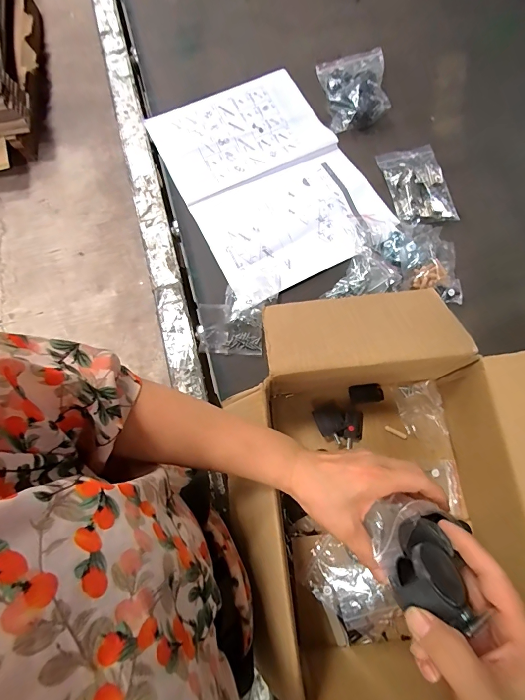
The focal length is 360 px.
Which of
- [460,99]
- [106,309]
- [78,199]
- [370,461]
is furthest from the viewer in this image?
[78,199]

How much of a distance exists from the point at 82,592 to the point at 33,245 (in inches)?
71.97

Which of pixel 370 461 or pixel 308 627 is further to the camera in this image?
pixel 308 627

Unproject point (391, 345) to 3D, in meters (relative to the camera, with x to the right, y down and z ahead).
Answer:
(0.144, -0.006, 0.400)

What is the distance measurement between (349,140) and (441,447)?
53.8cm

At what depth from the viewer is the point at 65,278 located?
5.227 feet

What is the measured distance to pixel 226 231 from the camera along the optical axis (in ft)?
1.913

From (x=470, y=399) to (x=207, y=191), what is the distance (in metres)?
0.505

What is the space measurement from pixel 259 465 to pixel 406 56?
2.675 feet

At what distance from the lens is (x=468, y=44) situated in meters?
0.705

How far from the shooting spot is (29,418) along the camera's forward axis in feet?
0.735

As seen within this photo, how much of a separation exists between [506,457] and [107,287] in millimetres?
1546

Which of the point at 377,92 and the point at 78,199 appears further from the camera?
the point at 78,199

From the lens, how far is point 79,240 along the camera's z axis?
1638 millimetres

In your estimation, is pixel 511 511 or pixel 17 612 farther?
pixel 511 511

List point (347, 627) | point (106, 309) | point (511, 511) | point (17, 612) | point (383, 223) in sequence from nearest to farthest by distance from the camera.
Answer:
point (17, 612)
point (511, 511)
point (347, 627)
point (383, 223)
point (106, 309)

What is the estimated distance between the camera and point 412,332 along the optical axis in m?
0.410

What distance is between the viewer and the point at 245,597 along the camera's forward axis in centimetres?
34.0

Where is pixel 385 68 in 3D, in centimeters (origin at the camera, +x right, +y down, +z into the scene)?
(23.2, -53.3, 67.3)

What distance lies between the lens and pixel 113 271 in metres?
1.583

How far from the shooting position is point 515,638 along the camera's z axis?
0.727 feet

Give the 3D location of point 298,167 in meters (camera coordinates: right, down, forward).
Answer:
(0.063, -0.318, 0.624)

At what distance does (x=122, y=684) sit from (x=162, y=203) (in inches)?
24.61
